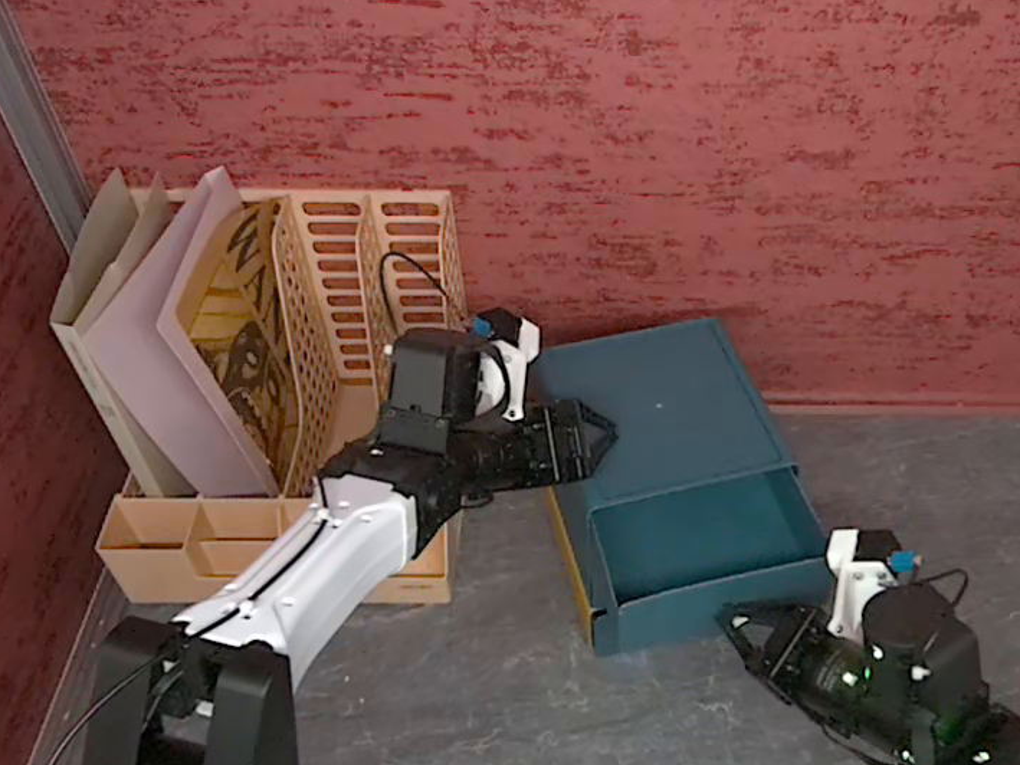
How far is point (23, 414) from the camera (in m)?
0.99
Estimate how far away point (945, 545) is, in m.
1.13
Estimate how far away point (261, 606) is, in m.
0.55
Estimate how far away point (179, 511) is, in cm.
102.1
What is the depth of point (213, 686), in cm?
54.0
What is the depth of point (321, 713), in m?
0.98
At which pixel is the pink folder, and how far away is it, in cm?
(190, 450), 99.8 cm
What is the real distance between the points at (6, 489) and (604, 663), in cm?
58.2
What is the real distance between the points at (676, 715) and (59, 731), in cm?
60.3
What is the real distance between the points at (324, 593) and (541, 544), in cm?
53.5
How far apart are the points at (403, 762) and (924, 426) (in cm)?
70.5
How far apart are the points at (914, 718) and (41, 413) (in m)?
0.86
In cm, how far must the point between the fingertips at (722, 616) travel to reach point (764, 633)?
4.3
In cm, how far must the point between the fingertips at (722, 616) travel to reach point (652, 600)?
6.7
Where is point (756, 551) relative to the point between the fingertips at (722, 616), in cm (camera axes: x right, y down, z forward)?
3.7, -4.9, 8.1
